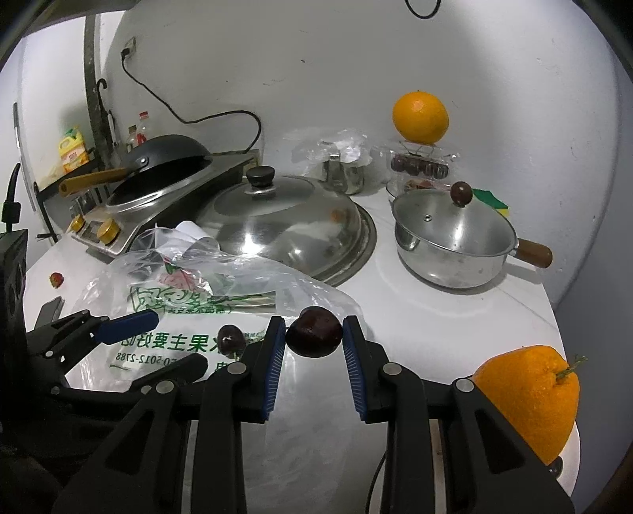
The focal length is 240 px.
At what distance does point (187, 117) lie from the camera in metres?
0.601

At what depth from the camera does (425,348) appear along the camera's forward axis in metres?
0.201

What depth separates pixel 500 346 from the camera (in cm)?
18.3

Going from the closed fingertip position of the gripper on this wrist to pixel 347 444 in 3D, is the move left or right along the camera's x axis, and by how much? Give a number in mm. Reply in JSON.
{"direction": "right", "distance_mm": 25}

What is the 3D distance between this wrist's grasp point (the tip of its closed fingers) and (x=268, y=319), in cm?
12.7

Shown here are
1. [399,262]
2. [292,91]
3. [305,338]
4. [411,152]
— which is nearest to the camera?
[305,338]

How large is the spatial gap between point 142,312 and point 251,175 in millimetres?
231

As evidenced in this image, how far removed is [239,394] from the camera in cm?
6.9

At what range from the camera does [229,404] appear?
0.061m

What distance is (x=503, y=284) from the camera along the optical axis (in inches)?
9.81

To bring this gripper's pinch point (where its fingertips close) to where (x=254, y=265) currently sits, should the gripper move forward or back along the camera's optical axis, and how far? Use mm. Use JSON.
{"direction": "forward", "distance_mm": 71}

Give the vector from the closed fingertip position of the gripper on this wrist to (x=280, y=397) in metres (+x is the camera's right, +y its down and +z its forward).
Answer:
(-0.027, 0.075, 0.045)

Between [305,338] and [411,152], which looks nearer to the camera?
[305,338]

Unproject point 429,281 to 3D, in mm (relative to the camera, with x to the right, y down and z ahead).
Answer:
(141, 27, 270)

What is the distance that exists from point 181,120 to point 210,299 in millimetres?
685

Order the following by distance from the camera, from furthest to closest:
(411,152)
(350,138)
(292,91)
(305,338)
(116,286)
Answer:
(292,91), (350,138), (411,152), (116,286), (305,338)

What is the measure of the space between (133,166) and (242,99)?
1.064ft

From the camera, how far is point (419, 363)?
190 mm

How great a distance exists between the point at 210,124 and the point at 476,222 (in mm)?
704

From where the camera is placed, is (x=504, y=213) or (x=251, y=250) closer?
(x=251, y=250)

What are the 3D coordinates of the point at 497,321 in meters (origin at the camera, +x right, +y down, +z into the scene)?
(0.206, 0.069, 0.208)

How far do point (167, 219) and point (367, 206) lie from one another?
352 mm

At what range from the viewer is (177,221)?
1.237 feet

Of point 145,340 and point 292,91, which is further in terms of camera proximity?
point 292,91

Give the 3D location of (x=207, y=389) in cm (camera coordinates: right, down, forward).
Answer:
(-3.4, 4.2, 6.6)

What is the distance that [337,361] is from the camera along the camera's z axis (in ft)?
0.654

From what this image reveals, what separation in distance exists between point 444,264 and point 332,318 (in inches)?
6.73
